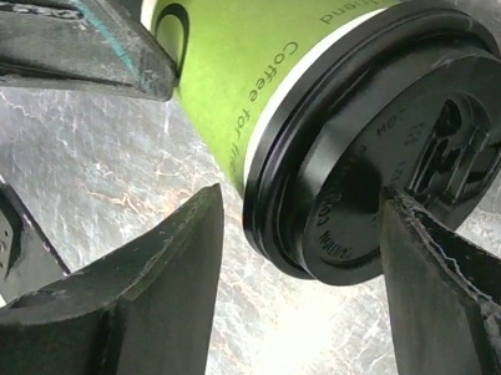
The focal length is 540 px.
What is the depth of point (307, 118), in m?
0.125
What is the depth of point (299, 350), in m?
0.267
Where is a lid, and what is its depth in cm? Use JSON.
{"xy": [398, 116], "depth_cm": 12.7}
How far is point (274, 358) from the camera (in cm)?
28.0
